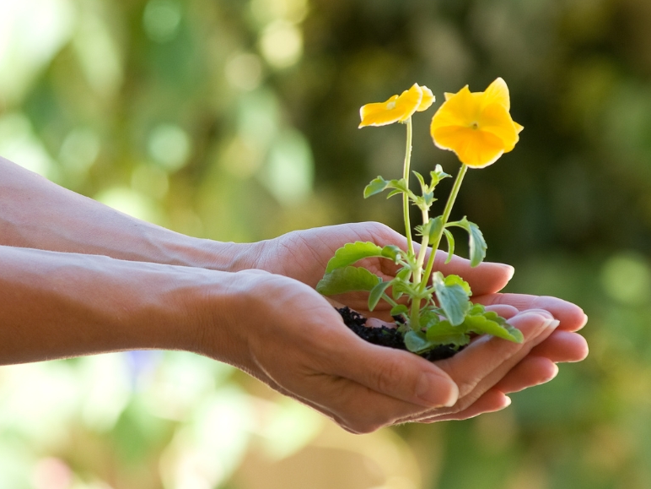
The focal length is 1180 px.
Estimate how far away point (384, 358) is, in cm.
52.7
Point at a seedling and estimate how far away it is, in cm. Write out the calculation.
Position in the image: (416, 280)
Endpoints: (411, 349), (456, 93)
Apparent span = sqrt((456 - 411)^2 + (349 - 93)^2) = 260 px
Actual span: about 12.7 cm
Distance = focal length * actual span / apparent span = 1180 * 12.7 / 260 = 57.6 cm
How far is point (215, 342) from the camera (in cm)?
59.3
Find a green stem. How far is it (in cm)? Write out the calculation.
Position in the image: (407, 179)
Endpoints: (409, 116), (409, 253)
Apparent span = 253 - 116 = 137 px
Actual span: about 6.9 cm
Distance = focal length * actual span / apparent span = 1180 * 6.9 / 137 = 59.4 cm
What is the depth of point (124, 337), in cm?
57.7
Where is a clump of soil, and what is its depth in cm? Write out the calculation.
Position in the image: (388, 335)
Endpoints: (335, 308), (449, 357)
Apparent span = sqrt((449 - 335)^2 + (357 - 308)^2) = 124 px
Actual span: about 6.2 cm
Distance = focal length * actual span / apparent span = 1180 * 6.2 / 124 = 59.0 cm
